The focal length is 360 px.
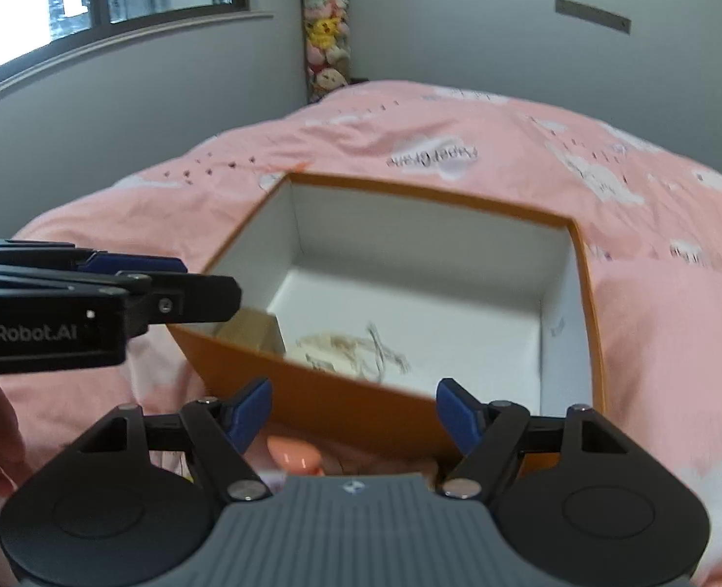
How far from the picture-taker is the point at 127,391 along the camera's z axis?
0.25 metres

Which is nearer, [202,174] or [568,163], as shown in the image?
[202,174]

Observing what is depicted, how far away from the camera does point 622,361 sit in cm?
24.1

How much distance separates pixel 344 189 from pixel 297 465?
264mm

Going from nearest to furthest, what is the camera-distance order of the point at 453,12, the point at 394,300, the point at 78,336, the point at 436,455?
1. the point at 78,336
2. the point at 436,455
3. the point at 394,300
4. the point at 453,12

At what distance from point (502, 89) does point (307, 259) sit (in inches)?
73.32

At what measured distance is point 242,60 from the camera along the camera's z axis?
150.9 cm

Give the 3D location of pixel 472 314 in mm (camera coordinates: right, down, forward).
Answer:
(118, 21, 375)

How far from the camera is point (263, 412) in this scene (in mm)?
112

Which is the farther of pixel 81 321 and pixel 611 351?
pixel 611 351

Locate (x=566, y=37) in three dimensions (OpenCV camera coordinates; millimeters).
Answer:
(1076, -1329, 1334)

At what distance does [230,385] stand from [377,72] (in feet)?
7.17

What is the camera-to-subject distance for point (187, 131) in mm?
1407

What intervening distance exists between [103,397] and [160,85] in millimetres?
1482

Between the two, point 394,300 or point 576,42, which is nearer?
point 394,300

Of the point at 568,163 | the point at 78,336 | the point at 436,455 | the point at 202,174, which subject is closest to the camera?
the point at 78,336

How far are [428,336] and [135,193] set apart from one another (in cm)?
37.8

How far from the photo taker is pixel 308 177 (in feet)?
1.19

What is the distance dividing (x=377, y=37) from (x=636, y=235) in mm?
1950

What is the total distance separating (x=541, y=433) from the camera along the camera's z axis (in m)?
0.08

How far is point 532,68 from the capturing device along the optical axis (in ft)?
5.04

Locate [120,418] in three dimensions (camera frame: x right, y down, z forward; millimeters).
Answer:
(-59, 30, 72)

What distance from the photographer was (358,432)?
25.2cm
